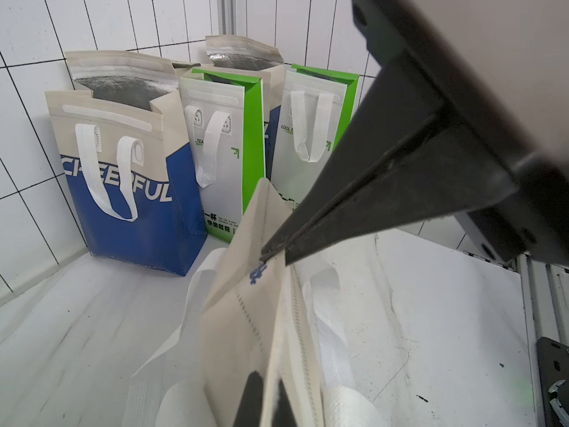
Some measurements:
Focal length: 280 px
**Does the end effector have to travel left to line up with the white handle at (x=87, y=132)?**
Yes.

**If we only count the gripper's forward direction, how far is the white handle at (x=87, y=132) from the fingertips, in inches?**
Around 13.0 in forward.

